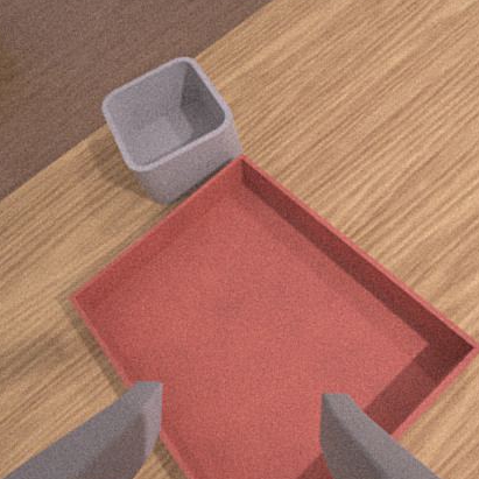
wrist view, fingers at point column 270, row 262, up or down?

up

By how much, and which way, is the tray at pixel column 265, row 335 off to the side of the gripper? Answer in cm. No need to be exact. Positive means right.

2

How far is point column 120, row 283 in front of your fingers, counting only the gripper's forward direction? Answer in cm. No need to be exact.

34

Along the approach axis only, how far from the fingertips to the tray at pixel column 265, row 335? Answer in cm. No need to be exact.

28

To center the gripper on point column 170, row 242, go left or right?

left

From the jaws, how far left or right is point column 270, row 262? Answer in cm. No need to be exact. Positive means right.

3

